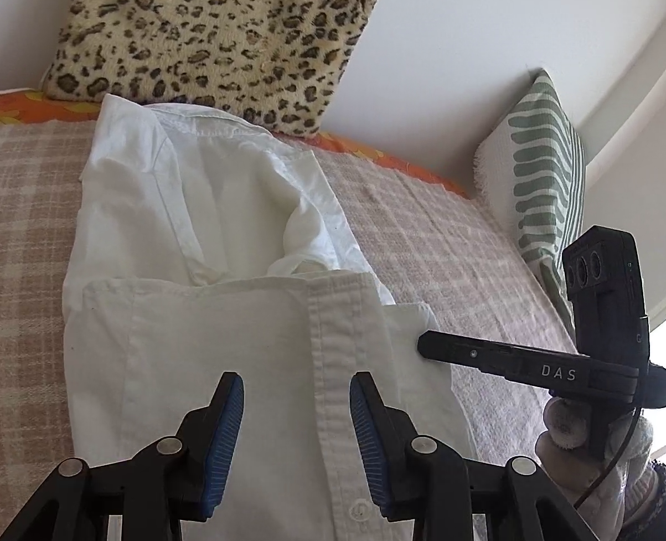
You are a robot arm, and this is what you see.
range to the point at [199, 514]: 5.6cm
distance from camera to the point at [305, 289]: 16.6cm
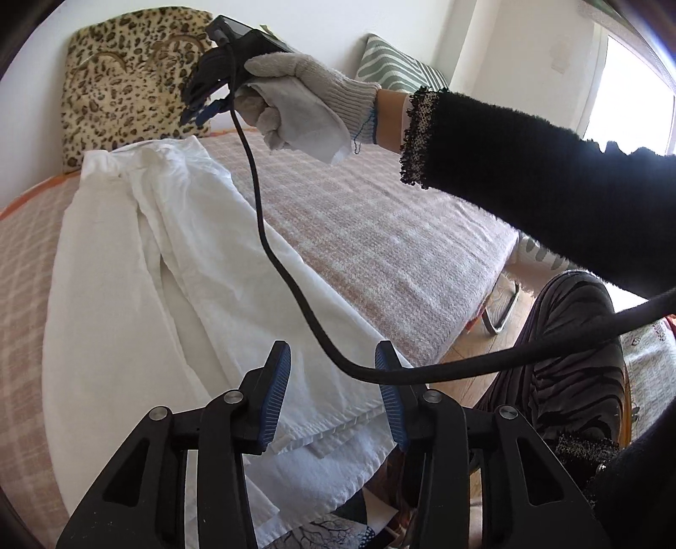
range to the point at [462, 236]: 38.7cm
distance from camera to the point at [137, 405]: 10.5cm
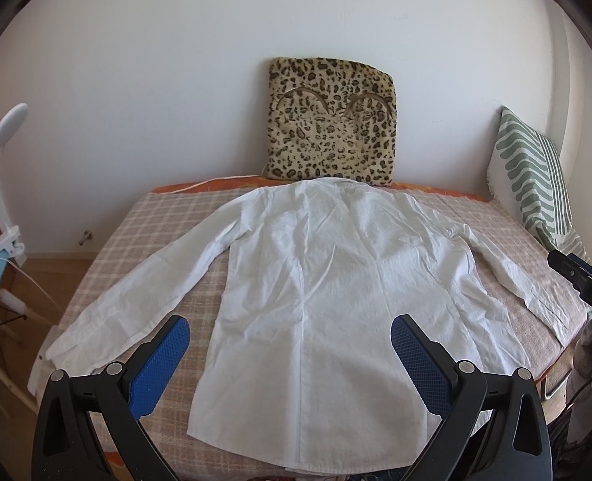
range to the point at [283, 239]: 36.9cm
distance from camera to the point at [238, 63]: 49.7cm
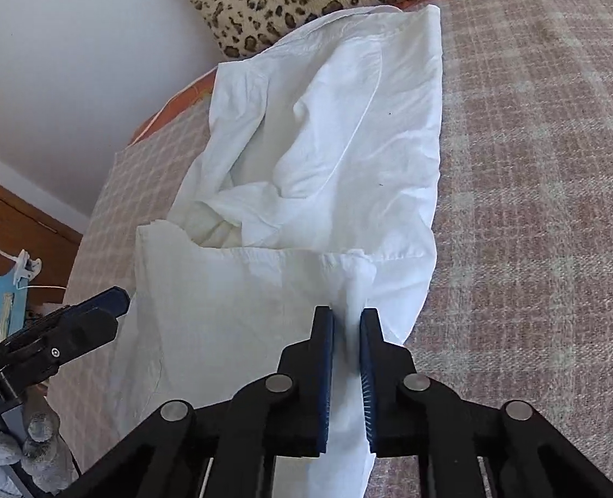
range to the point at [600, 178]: 12.5cm
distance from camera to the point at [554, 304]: 12.1cm
